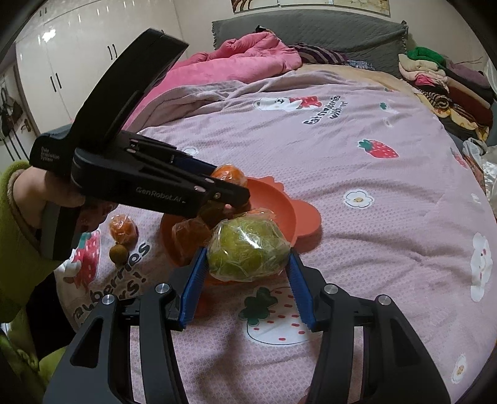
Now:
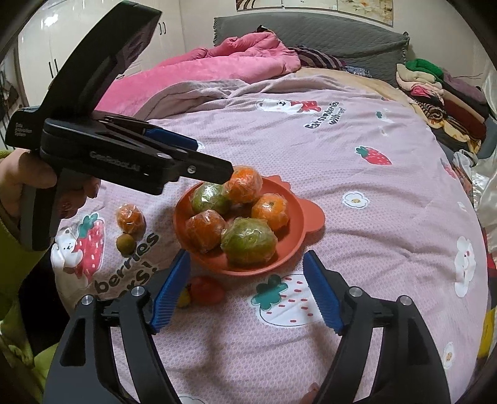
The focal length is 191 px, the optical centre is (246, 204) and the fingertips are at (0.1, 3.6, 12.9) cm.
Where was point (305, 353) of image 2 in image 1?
[294, 374]
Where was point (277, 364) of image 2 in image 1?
[261, 385]
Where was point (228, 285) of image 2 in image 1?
[215, 297]
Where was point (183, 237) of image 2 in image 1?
[167, 247]
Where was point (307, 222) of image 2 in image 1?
[299, 225]
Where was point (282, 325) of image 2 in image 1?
[269, 343]
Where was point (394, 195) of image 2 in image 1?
[400, 190]
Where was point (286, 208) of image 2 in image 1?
[277, 210]
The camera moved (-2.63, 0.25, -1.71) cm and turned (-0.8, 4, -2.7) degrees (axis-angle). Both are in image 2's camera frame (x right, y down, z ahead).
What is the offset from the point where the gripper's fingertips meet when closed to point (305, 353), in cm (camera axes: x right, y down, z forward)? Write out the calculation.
Same point in image 1: (294, 374)
Lens distortion: too large to triangulate
Depth ≈ 11.6 cm
Right of the camera ≈ 4.9 cm
Down from the camera ≈ 12.3 cm
From the fingertips = (right, down, depth) − fingertips = (4.9, 12.3, 11.6) − (0.1, 3.6, 12.9) = (4.8, 8.7, -1.3) cm
Is that point where the fingertips would close? no
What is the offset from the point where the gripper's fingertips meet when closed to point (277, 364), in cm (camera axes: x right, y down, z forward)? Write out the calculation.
Same point in image 1: (261, 385)
Lens distortion: too large to triangulate
Depth ≈ 11.3 cm
Right of the camera ≈ 2.5 cm
Down from the camera ≈ 13.0 cm
From the fingertips = (right, down, depth) − fingertips = (2.5, 13.0, 11.3) − (0.1, 3.6, 12.9) = (2.4, 9.4, -1.6) cm
Is that point where the fingertips would close? no
